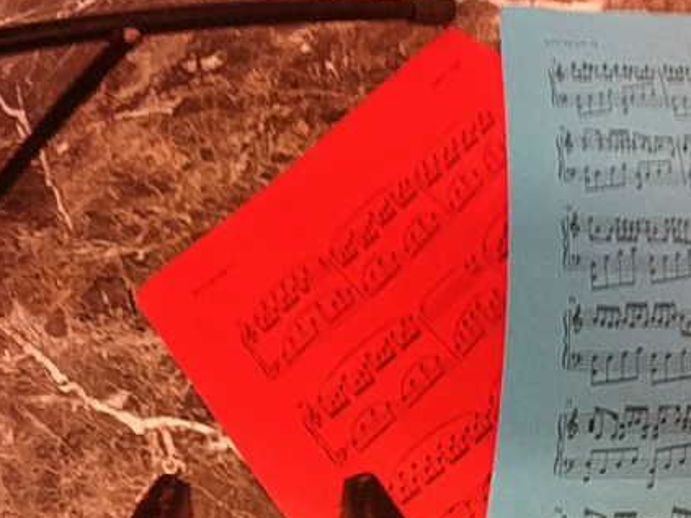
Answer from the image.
Camera distance of the surface at [260, 247]?
A: 25.1 cm
B: 157.5 cm
C: 46.4 cm
D: 85.4 cm

A

Can you measure the surface at [355, 322] to the surface at [237, 234]?
A: 7.1 cm
B: 12.2 cm
C: 21.1 cm
D: 4.1 cm

A

Which is nearest the camera out of the surface at [685, 211] and the surface at [500, 90]?
A: the surface at [685, 211]
B: the surface at [500, 90]

A

